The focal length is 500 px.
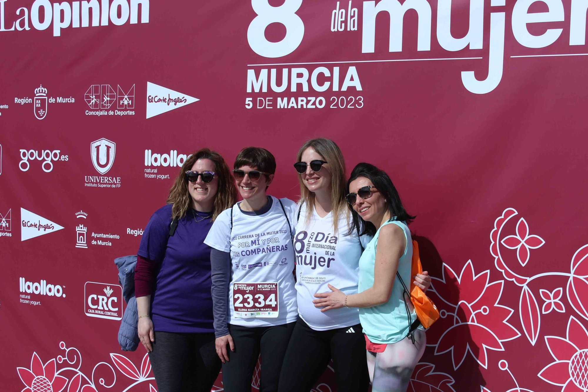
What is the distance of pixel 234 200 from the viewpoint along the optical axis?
241cm

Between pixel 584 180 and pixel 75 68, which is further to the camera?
pixel 75 68

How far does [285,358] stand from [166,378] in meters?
0.56

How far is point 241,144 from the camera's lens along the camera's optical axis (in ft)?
9.16

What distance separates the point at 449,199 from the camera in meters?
2.44

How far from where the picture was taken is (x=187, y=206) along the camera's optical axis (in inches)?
92.4

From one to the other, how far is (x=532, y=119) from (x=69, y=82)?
2.65 m

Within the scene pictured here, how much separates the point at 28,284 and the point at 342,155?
7.51ft

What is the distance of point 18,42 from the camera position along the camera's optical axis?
127 inches

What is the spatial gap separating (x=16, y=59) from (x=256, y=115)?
173 centimetres

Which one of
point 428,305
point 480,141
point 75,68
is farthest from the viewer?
point 75,68

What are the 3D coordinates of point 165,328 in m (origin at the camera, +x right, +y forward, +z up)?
(-0.58, 2.28, -0.60)

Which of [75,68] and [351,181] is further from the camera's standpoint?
[75,68]

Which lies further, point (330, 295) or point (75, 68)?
point (75, 68)

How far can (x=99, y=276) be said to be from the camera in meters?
3.12

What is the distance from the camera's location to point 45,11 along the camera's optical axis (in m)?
3.15

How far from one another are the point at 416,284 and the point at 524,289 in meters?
0.67

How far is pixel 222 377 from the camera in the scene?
2.44 m

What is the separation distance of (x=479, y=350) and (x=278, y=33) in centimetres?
192

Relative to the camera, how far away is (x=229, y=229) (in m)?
2.21

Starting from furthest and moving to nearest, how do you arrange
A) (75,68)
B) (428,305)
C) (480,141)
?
(75,68) → (480,141) → (428,305)

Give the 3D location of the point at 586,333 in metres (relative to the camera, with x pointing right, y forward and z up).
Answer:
(1.35, 2.30, -0.63)

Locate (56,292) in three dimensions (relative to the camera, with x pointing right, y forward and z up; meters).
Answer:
(-1.53, 3.22, -0.62)
